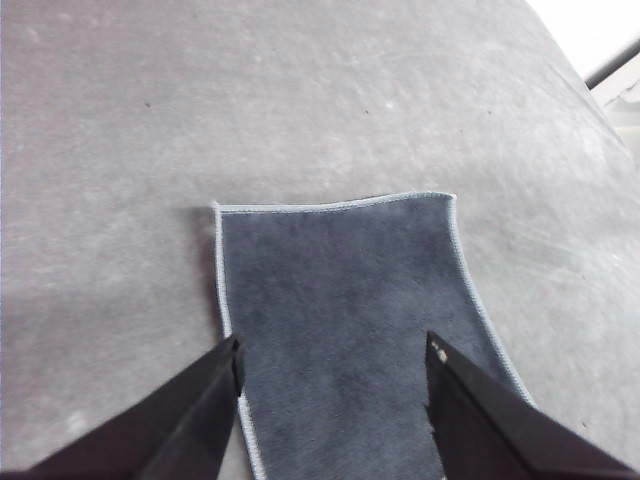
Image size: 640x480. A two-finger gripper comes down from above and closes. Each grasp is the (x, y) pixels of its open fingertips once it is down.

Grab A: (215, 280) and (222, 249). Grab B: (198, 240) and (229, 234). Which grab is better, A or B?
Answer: B

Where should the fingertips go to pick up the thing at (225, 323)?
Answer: [[201, 265], [235, 263]]

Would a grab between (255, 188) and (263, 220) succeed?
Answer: No

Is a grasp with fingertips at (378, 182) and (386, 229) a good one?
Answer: Yes

